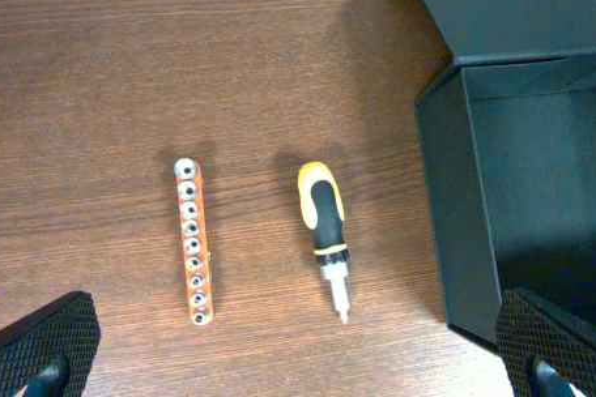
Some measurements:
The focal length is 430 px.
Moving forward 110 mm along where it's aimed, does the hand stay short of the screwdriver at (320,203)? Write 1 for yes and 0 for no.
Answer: 1
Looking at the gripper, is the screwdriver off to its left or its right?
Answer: Right
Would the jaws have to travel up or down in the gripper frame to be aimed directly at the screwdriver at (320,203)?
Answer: Down
